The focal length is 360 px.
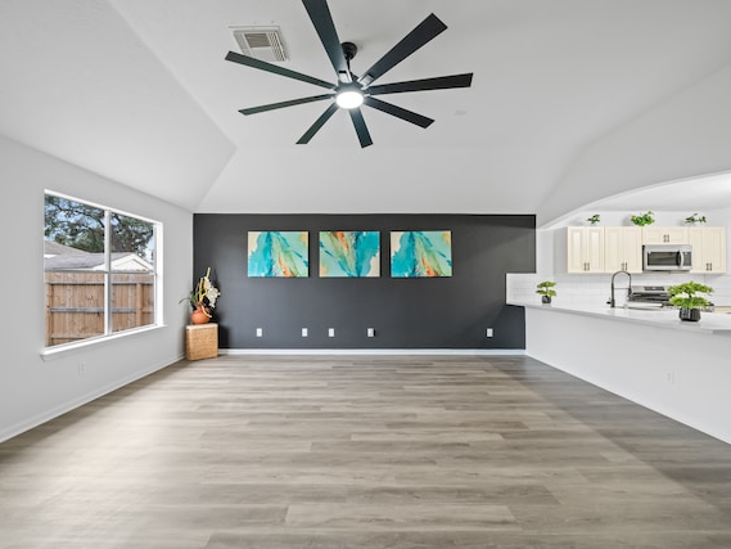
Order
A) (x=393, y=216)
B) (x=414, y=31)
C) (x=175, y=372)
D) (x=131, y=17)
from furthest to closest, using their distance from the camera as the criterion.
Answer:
(x=393, y=216)
(x=175, y=372)
(x=131, y=17)
(x=414, y=31)

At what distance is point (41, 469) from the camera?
7.60 feet

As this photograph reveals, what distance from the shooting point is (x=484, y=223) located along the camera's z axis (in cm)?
617

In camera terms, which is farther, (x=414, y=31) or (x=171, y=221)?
(x=171, y=221)

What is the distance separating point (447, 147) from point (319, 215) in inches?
93.5

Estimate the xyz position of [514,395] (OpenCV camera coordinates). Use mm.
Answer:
(1605, 1308, 3979)

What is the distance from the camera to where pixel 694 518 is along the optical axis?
6.46 ft

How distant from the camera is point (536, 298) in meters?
6.13

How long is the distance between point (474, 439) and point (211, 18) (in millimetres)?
3593

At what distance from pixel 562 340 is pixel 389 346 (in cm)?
253

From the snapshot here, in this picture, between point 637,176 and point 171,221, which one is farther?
point 171,221

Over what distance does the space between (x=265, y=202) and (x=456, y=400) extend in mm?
4111

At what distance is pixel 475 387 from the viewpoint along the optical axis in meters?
4.26

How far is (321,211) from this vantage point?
6.07 metres

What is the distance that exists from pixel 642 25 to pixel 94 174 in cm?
497

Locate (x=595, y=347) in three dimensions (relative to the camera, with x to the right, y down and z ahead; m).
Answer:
(2.72, 0.87, 4.40)

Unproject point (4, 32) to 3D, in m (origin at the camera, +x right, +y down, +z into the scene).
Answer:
(-2.17, -1.45, 2.10)

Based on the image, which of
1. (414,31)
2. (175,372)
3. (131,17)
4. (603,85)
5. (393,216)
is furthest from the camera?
(393,216)

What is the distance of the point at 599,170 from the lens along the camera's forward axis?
4.44 meters

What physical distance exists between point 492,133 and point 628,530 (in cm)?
391

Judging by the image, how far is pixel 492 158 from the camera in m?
5.04

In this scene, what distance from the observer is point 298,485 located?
222 centimetres

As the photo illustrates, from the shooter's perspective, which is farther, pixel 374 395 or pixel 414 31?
pixel 374 395
